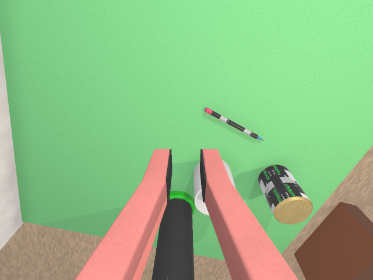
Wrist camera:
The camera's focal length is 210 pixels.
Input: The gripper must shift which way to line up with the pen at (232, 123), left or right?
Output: right
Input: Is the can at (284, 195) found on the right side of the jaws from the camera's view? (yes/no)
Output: Yes
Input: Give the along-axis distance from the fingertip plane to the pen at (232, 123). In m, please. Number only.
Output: 0.287
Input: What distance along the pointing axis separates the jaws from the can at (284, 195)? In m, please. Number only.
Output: 0.199
